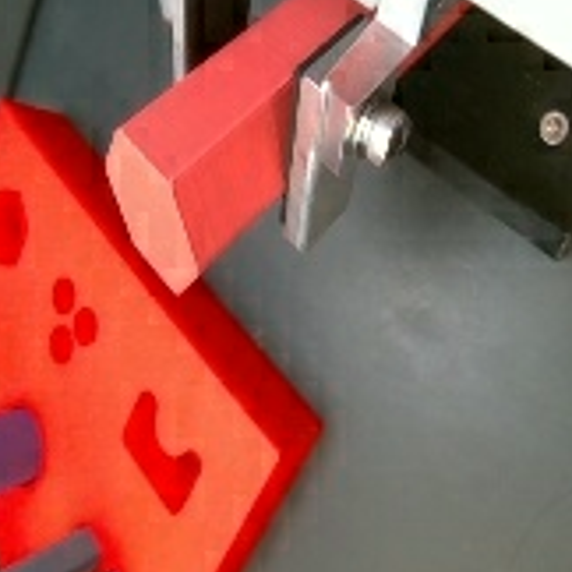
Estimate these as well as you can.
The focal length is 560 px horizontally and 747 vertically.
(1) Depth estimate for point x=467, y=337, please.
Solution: Looks like 9.8 in.
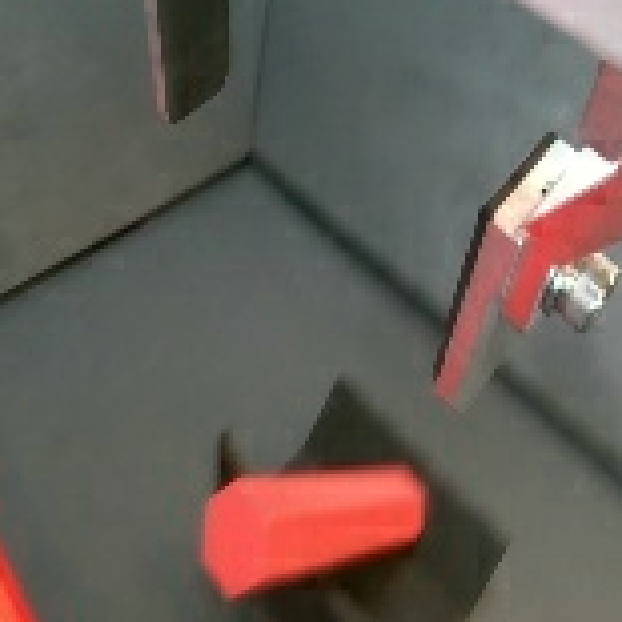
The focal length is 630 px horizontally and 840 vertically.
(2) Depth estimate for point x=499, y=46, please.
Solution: Looks like 19.6 in.
